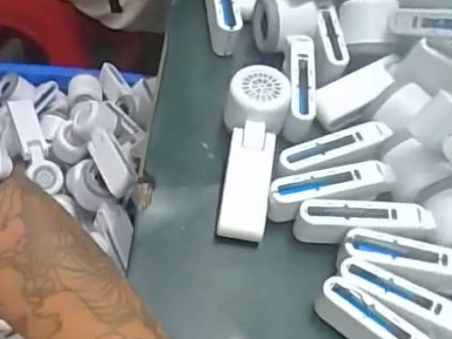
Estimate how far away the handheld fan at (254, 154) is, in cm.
48.2
